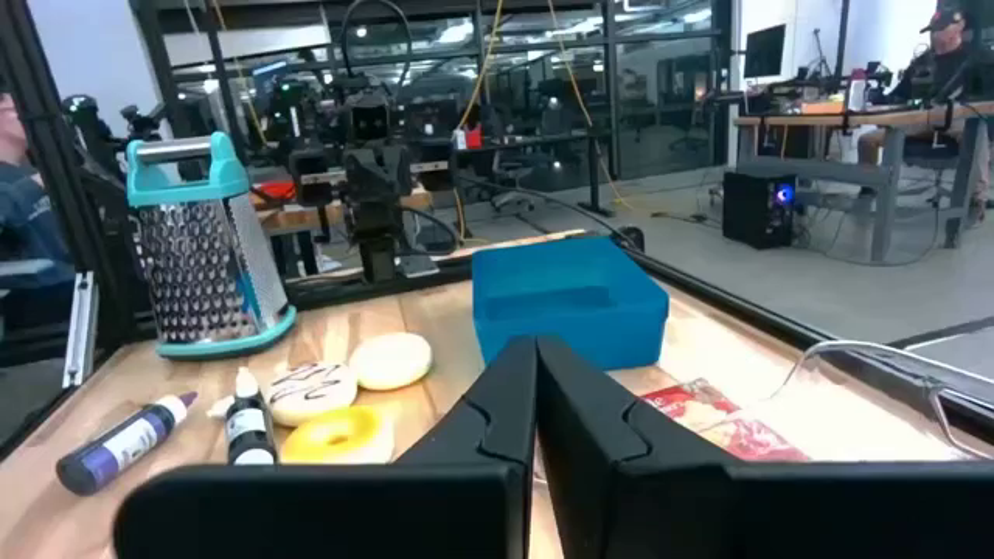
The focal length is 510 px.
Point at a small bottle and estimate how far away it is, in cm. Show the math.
Position in the image: (246, 418)
Endpoints: (227, 419), (268, 414)
Span in the image = √((268 - 227)² + (419 - 414)²) = 41 px
Actual span ≈ 3.2 cm
Distance = focal length × actual span / span in the image = 510 × 3.2 / 41 = 39.8 cm
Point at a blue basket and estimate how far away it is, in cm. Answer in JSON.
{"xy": [564, 288], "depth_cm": 69.6}
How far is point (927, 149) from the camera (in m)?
2.890
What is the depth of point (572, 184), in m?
5.101
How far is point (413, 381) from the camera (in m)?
0.493
